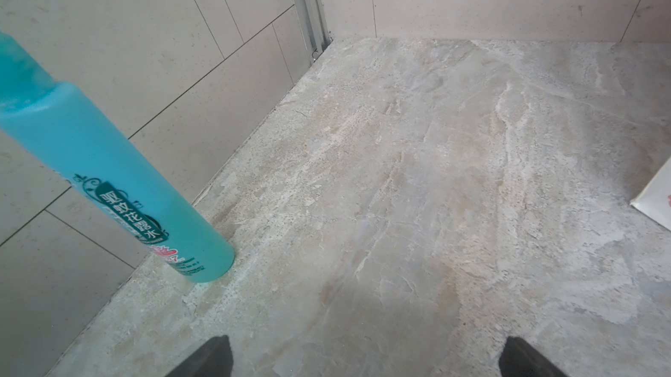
(1) Along the viewing direction, how far away is the teal bottle at <42, 111>? In centimeters, please.
Solution: around 10.9 centimetres
(2) Side offset from my fingertips to the teal bottle at <42, 111>? In centimeters, please.
Solution: left by 12.3 centimetres
